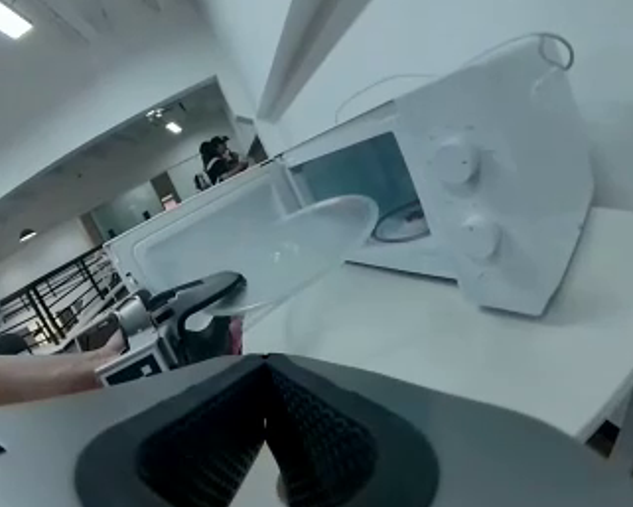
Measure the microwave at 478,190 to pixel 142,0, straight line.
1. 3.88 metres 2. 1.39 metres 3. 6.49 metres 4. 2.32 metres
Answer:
1
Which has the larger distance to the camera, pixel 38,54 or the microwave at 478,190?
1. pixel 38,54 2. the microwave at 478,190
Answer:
1
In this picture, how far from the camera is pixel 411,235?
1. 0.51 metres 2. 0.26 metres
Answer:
1
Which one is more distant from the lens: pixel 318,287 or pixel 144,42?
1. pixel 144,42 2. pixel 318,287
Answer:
1
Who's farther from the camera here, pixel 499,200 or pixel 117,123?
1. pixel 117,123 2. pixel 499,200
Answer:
1
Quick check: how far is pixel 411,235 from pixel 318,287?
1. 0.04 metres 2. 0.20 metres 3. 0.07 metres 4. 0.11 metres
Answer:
2
